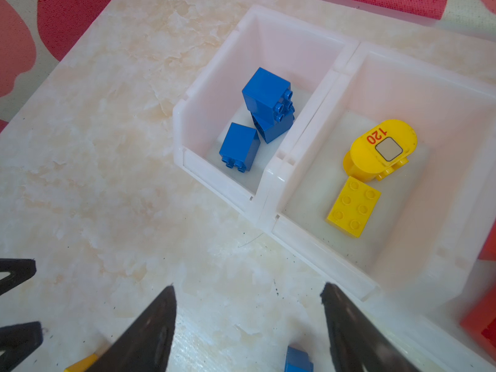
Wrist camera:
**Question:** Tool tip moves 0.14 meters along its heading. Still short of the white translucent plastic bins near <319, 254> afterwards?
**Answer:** No

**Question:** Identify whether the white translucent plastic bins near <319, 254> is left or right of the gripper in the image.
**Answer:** right

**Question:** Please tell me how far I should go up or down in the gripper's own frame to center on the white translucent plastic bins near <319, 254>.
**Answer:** 0.048 meters down

